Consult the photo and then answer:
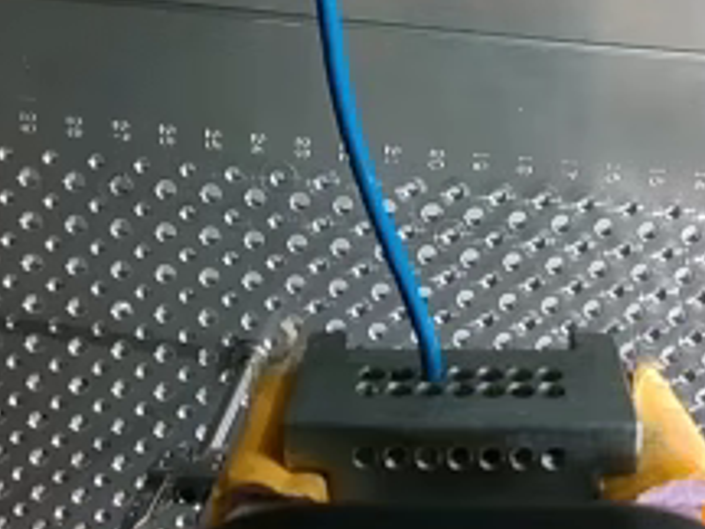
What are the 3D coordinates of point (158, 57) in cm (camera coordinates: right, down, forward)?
(-8.3, -8.9, 43.4)

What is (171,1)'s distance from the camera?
16.82 inches

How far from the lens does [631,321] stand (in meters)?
0.454

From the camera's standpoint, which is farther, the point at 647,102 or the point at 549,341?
the point at 549,341

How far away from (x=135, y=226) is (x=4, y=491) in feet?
0.514

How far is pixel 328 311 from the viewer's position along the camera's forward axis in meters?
0.464

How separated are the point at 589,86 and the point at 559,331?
0.380ft

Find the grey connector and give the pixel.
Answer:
(458, 413)

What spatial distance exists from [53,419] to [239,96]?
0.185m

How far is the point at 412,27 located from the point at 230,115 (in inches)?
3.51

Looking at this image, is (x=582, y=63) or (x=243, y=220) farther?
(x=243, y=220)

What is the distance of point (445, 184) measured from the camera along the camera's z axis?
1.446 ft

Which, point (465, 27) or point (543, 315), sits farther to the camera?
point (543, 315)

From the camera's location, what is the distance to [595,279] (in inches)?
17.66

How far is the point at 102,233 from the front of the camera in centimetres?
46.1

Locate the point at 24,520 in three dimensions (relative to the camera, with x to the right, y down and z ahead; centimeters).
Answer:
(-16.3, 12.9, 51.3)

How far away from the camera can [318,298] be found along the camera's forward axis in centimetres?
46.3

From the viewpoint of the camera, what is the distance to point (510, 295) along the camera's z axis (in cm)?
45.6
